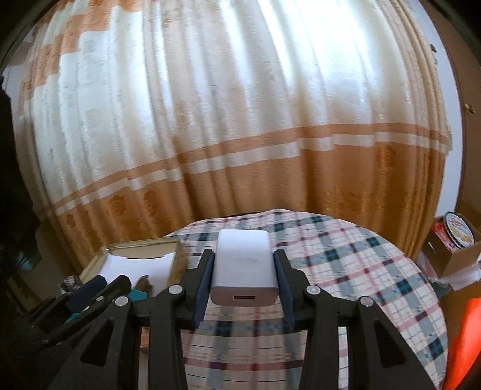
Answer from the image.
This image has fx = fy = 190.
How wide does the hand have to open to take the white charger block? Give it in cm.
3.6 centimetres
For the log: distance between the white charger block at (244, 277) and the plaid cloth at (239, 347)? Give it in cm.
14.3 centimetres
Compare the white charger block with the plaid cloth: which one is closer to the camera?
the white charger block
